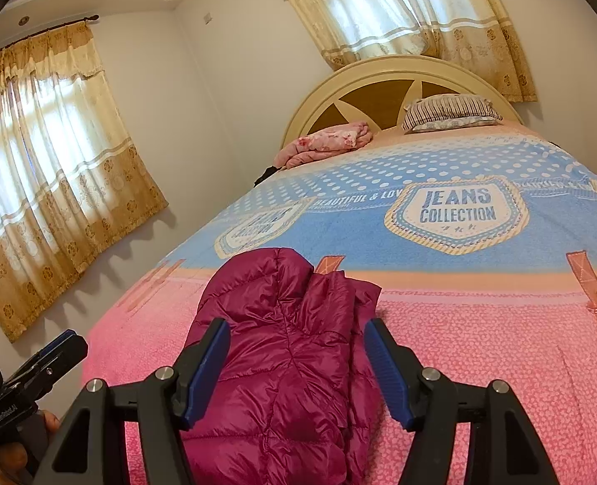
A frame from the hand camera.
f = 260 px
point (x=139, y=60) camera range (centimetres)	148
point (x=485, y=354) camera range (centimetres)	21
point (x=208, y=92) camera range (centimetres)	211
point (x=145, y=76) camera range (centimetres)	155
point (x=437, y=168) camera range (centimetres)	71
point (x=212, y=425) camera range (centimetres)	17
